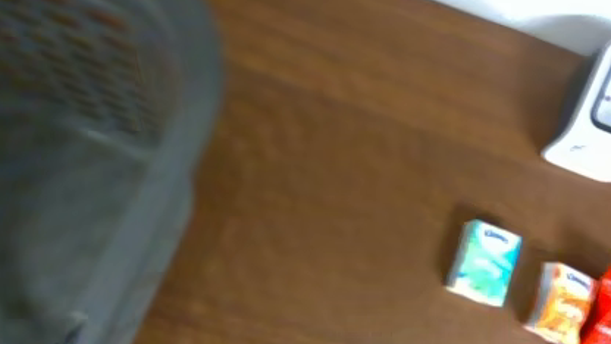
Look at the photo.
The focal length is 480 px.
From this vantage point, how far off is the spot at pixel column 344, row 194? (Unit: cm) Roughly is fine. 49 centimeters
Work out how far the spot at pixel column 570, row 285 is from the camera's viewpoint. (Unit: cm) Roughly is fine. 45 centimeters
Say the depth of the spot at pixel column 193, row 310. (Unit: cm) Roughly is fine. 45 centimeters
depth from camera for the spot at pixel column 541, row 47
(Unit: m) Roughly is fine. 0.55 meters
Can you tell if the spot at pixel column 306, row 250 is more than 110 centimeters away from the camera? nope
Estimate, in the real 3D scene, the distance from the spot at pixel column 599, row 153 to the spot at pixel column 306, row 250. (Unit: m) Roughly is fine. 0.31 meters
